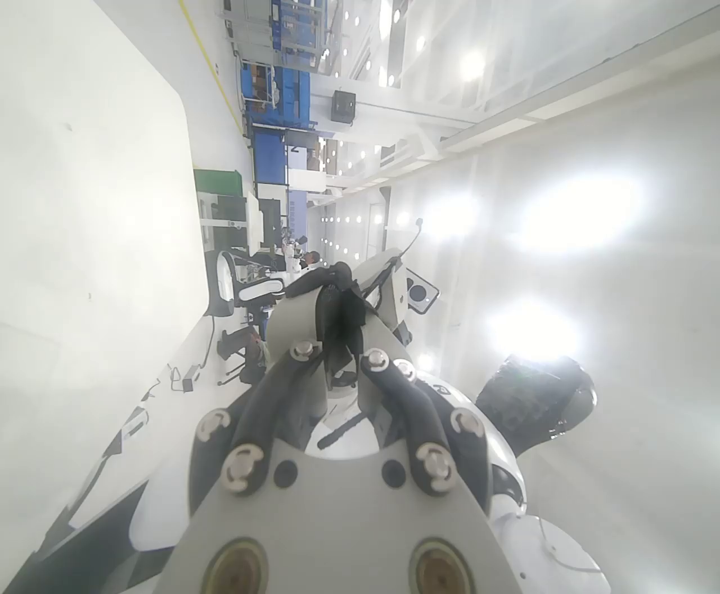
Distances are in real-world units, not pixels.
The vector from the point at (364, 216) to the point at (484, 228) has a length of 412 centimeters.
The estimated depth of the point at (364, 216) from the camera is 710 centimeters.
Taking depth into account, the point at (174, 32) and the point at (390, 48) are 474 centimeters apart.
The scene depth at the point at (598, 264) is 224 centimeters.
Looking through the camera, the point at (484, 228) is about 344 centimeters away.
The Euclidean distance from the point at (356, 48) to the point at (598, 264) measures 661 centimeters.
